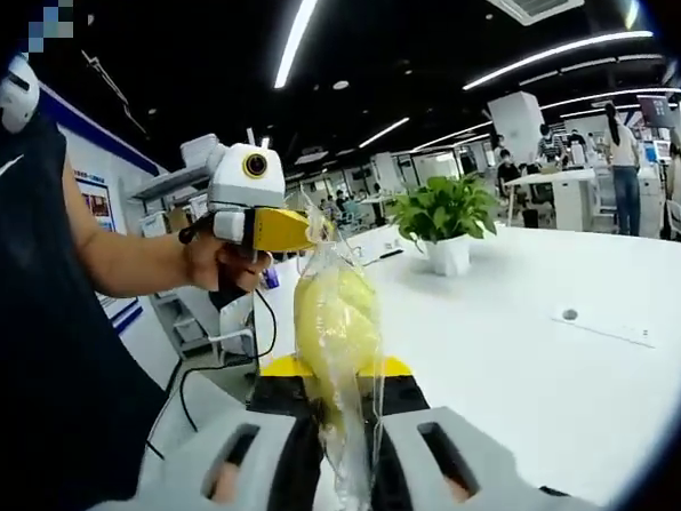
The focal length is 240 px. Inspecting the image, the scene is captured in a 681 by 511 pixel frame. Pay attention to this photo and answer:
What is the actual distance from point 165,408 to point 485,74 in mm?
4696

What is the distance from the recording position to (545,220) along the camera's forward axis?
2675 mm

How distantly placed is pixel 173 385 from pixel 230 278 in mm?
2429

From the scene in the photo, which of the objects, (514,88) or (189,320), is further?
(514,88)

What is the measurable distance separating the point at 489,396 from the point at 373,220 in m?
5.90

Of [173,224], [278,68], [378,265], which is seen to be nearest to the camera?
[378,265]

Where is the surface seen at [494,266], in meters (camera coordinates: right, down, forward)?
(0.504, 0.042, 0.676)

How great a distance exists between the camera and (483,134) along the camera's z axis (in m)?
4.62

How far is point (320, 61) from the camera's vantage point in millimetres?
2335

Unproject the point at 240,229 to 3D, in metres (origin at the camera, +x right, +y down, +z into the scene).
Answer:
(-0.072, -0.019, 0.162)

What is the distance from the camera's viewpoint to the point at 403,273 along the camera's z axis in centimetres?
88.3

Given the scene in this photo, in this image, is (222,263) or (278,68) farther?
(278,68)

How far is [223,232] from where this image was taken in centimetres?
16.8

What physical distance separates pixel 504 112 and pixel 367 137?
3435 millimetres

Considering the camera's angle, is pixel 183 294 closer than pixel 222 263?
No

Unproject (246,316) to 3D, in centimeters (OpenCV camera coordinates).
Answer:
(-55.1, 35.9, 131.0)

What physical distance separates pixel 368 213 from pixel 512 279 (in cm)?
560.9

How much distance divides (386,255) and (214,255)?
983 mm

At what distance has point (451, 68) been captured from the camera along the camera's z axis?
278.1 centimetres

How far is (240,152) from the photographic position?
0.21 m

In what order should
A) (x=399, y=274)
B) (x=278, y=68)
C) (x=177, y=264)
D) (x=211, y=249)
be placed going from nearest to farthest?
1. (x=211, y=249)
2. (x=177, y=264)
3. (x=399, y=274)
4. (x=278, y=68)

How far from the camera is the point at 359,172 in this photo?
588.3 cm

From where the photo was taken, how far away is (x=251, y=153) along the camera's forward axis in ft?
0.71
